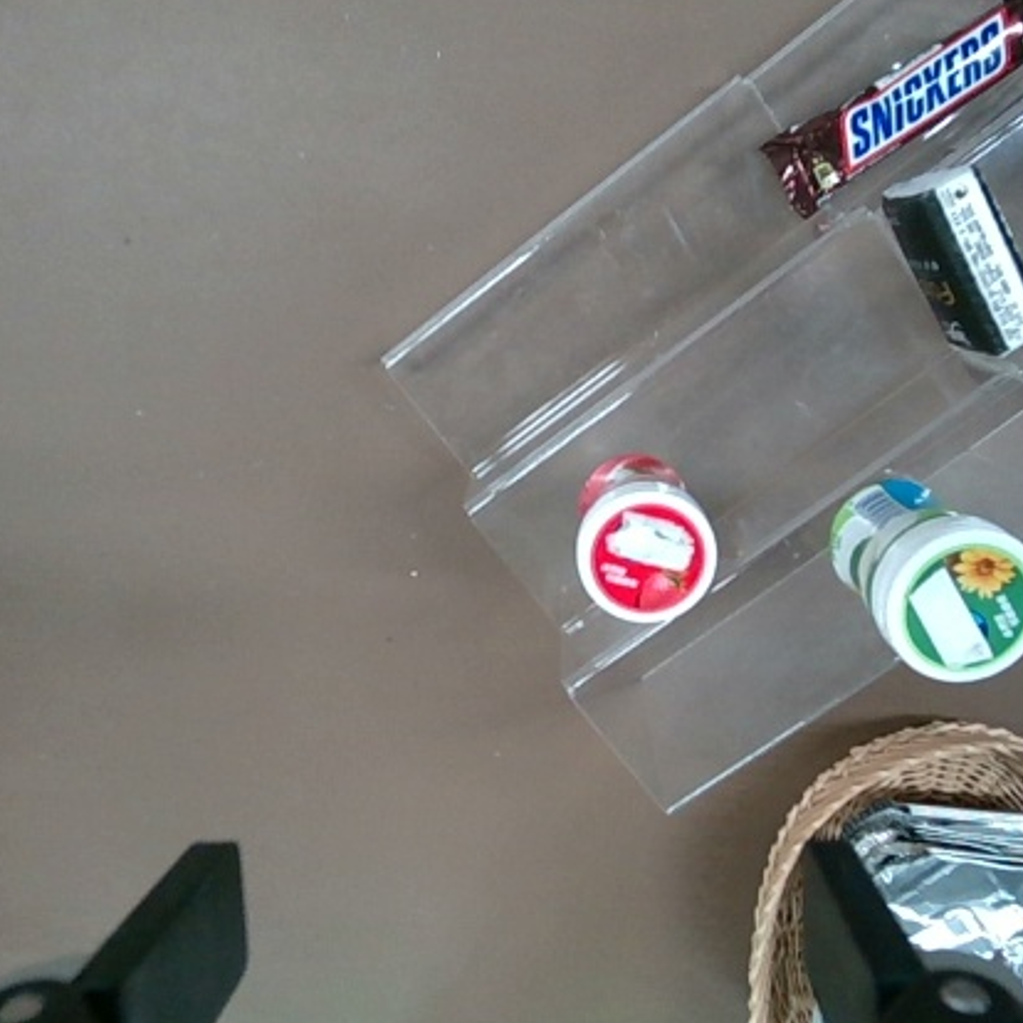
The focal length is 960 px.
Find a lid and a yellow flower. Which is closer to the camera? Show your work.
Lid: pixel (643, 542), depth ≈ 37.0 cm
Yellow flower: pixel (984, 569), depth ≈ 31.2 cm
Compare the depths: 31.2 < 37.0
Closer: yellow flower
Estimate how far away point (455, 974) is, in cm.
62.1
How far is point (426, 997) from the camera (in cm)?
62.5
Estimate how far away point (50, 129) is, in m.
0.49
